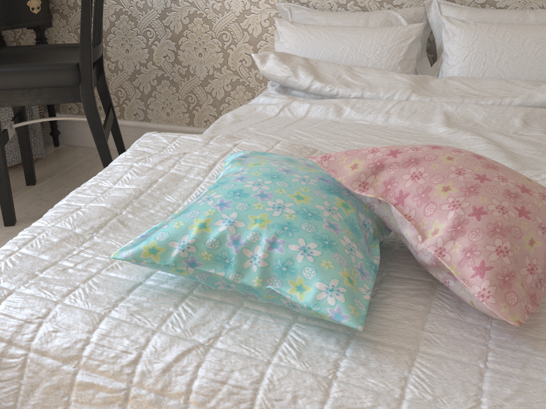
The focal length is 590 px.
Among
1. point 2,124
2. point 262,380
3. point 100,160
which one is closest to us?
point 262,380

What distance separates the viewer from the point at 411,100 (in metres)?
1.71

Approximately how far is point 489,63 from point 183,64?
52.8 inches

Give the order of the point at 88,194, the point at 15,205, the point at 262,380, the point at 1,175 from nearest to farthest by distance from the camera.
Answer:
the point at 262,380 → the point at 88,194 → the point at 1,175 → the point at 15,205

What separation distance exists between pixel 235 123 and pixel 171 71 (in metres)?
1.06

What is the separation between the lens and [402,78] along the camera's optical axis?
177 centimetres

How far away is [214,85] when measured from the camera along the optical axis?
2.56 metres

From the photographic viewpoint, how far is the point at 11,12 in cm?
239

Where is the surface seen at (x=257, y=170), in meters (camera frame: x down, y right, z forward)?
(-0.05, -0.02, 0.93)

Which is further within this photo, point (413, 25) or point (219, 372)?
point (413, 25)

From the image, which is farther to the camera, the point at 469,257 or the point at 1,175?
the point at 1,175

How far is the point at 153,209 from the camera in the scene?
1111mm

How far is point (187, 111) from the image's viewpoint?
2.66 m

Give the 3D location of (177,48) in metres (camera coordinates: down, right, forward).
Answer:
(-0.69, -0.42, 2.54)

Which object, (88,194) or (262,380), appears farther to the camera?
(88,194)

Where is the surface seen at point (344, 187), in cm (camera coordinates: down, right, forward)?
(-3, 11, 92)

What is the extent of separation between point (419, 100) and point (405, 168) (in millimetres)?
901

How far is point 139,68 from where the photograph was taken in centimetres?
265

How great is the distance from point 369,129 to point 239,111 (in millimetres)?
402

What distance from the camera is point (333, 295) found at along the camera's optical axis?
76 cm

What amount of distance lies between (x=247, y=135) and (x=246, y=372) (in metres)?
0.92

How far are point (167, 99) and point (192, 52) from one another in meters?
0.27

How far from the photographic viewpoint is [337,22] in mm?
2084
